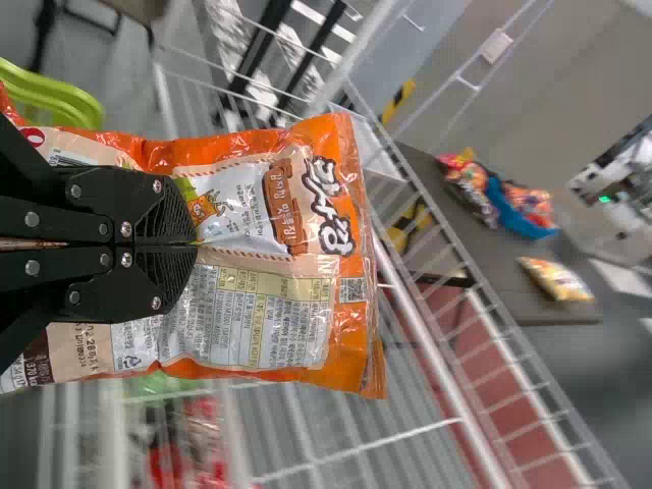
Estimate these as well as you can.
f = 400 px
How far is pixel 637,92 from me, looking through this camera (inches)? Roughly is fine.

The depth is 69 inches.

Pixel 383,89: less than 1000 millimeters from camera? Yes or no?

No

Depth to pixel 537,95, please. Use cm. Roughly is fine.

I'd say 159 centimeters.

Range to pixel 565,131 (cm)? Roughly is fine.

It's roughly 181 centimeters from the lens.

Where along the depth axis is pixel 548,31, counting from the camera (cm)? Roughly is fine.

Its depth is about 152 centimeters.

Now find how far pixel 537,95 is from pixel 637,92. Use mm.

I'd say 550 millimeters.

